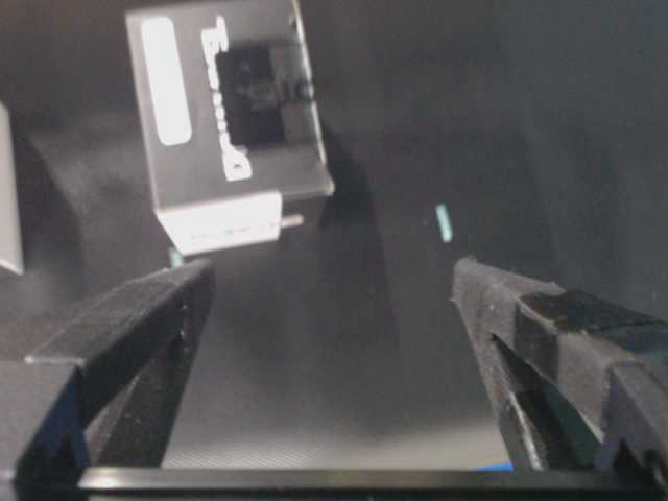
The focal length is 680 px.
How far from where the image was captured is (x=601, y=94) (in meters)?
0.253

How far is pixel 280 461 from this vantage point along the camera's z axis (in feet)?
0.722

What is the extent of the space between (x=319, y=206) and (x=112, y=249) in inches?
3.01

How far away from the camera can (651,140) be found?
0.824 feet

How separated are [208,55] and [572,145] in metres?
0.138

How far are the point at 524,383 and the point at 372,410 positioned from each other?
0.101 meters

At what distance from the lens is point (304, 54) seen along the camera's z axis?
0.618 ft

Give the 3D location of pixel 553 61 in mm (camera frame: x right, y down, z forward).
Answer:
(84, -75, 254)

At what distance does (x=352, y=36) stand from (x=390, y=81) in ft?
0.073

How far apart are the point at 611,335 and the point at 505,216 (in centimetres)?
14.9

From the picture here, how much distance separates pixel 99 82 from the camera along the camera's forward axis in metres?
0.238

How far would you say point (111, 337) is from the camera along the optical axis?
94mm

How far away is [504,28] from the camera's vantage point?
0.255m

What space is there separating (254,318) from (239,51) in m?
0.087

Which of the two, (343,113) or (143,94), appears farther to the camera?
(343,113)

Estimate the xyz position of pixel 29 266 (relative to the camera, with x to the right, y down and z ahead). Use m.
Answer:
(-0.099, 0.002, 0.224)

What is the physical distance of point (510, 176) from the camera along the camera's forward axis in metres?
0.244

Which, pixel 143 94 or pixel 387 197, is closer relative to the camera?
pixel 143 94

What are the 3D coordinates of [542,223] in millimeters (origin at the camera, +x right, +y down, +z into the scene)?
(76, -13, 242)

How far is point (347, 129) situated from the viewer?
242mm

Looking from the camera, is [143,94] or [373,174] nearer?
[143,94]
